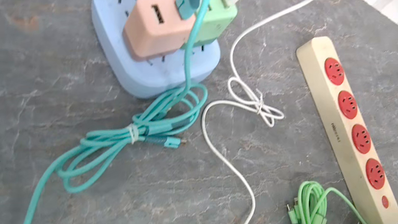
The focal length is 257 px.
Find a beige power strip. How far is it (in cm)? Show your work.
Pixel: (348, 128)
Endpoints: (329, 143), (367, 128)
Apparent size = √((367 − 329)² + (143 − 128)²) = 41 px
True size ≈ 5.1 cm
Depth = focal length × true size ÷ apparent size = 257 × 5.1 ÷ 41 = 32.0 cm
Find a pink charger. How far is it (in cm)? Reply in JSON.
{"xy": [155, 25], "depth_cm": 16.5}
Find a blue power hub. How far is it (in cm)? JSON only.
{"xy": [155, 72], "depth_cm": 20.5}
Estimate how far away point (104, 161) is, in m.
0.197
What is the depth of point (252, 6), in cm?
33.1
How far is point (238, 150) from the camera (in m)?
0.264
